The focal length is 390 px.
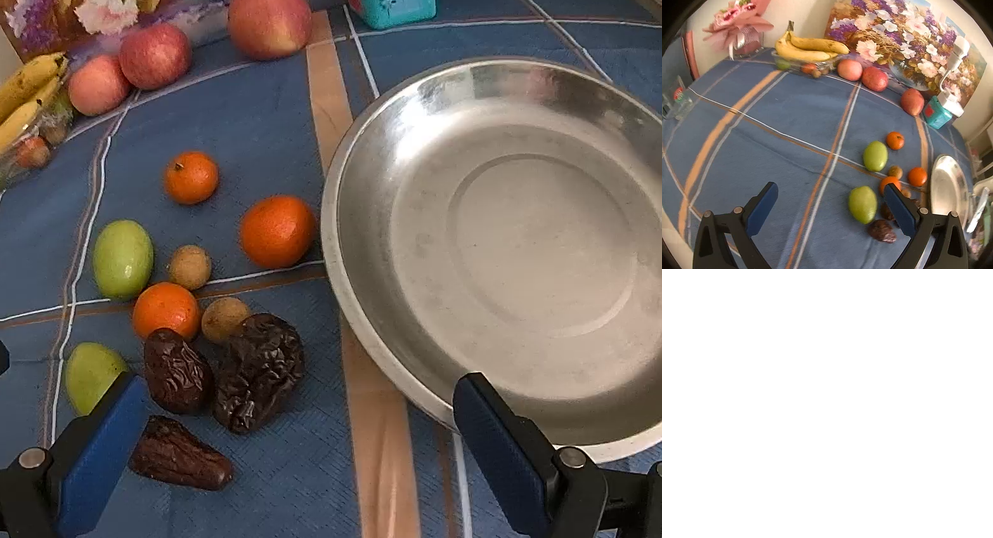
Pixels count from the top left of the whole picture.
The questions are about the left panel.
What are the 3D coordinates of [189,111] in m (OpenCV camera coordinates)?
(-0.120, -0.137, 0.302)

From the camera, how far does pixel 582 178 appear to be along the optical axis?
19.7 cm

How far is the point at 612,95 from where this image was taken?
0.184 metres

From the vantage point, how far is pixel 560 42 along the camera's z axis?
0.853 feet

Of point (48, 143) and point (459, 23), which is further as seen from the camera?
point (48, 143)

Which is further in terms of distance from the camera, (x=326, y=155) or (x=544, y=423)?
(x=326, y=155)

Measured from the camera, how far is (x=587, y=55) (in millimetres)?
246

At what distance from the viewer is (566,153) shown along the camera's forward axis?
0.676 ft

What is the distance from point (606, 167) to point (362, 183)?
0.160m

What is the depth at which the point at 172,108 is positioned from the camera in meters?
0.313

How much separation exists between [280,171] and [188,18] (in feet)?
0.887

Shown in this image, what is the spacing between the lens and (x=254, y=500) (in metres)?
0.155

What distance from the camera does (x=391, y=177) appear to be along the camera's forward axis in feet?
0.704

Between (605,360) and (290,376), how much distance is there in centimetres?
15.0

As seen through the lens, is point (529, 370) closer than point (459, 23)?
Yes

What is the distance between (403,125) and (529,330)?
0.441ft

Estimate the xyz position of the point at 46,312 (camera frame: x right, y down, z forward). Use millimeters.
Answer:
(-216, 34, 238)

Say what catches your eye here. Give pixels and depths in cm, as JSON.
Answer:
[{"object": "empty metal dish", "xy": [536, 238], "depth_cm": 18.8}, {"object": "bananas", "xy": [6, 111], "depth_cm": 31.3}]
